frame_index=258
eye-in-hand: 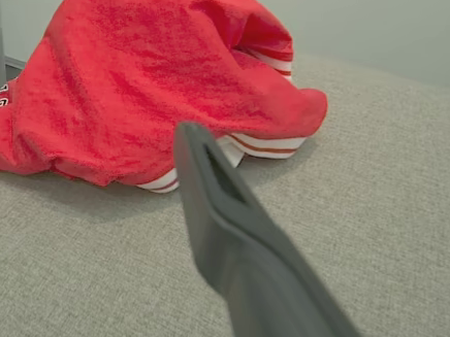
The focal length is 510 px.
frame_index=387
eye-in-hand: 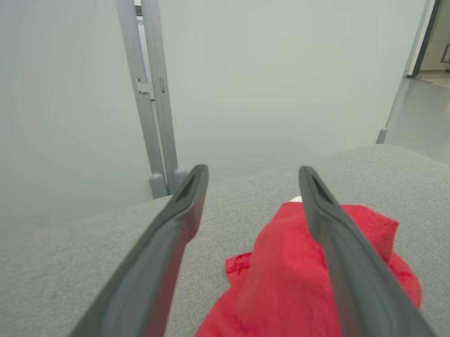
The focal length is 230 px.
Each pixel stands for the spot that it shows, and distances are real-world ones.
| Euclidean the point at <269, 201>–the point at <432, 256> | 233 millimeters. |
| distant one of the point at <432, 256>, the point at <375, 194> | The point at <375, 194>. |
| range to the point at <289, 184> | 430 millimeters. |
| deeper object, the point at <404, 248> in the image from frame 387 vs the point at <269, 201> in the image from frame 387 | The point at <269, 201> in the image from frame 387. |
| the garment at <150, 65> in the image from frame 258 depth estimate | 308 millimeters. |
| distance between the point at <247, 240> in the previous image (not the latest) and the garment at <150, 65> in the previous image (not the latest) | 240 millimeters. |
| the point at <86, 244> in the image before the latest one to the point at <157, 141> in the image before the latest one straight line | 72 millimeters. |
